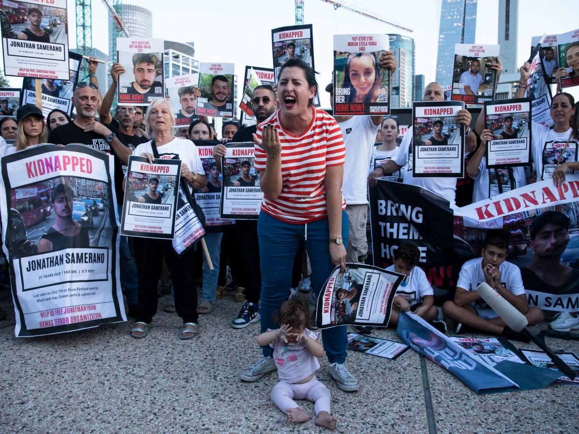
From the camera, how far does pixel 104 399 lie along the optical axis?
2.77 meters

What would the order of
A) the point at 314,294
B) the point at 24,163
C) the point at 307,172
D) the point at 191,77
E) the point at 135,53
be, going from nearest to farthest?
1. the point at 307,172
2. the point at 314,294
3. the point at 24,163
4. the point at 135,53
5. the point at 191,77

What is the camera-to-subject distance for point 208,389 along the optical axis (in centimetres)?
290

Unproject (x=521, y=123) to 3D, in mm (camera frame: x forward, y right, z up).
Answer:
(4441, 2274, 915)

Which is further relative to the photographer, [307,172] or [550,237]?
[550,237]

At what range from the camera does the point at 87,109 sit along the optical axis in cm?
411

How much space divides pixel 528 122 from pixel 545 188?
2.40 ft

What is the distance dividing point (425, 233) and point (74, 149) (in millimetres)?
3256

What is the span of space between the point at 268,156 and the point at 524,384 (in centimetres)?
215

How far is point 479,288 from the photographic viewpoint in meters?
2.99

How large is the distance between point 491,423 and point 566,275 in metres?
2.16

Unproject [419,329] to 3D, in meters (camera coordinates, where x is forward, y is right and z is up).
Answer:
(3.58, 1.03, -0.89)

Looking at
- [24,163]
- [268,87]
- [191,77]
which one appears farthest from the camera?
[191,77]

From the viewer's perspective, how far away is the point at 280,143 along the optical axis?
268 centimetres

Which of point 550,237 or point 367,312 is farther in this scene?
point 550,237

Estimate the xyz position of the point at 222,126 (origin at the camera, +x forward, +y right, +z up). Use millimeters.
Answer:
(6258, -922, 1250)

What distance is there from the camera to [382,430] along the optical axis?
95.7 inches

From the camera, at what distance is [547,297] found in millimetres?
4047

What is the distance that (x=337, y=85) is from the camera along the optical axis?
405 cm

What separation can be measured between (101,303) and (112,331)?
0.27 metres

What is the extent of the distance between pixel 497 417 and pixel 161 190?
116 inches

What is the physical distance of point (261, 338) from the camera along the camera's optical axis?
283 cm

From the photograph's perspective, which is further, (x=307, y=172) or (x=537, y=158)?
(x=537, y=158)
